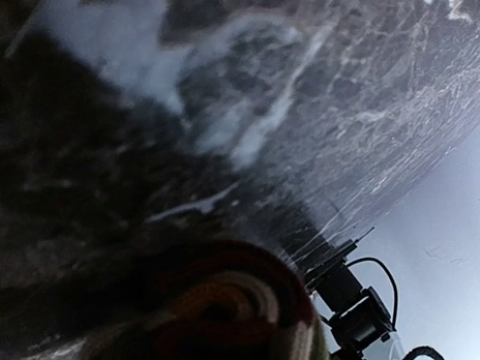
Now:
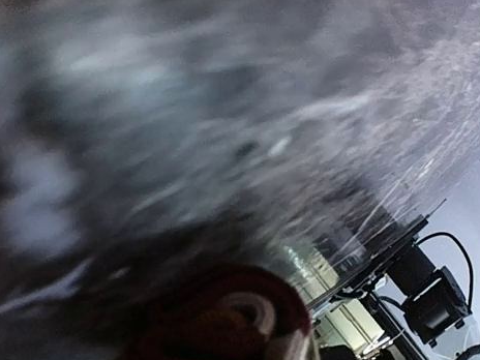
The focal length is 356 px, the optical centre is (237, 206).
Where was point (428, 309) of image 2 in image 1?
[356, 323]
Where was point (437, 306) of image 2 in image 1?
[364, 321]
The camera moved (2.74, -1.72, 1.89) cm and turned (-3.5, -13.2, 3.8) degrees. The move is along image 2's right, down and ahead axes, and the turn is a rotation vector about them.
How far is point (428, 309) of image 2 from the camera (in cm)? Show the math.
Match in image 1: (356, 323)
Lens distortion: too large to triangulate
Depth by eye: about 43.3 cm
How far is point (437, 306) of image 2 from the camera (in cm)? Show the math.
Match in image 1: (364, 321)
Lens distortion: too large to triangulate
Depth by eye: about 42.7 cm
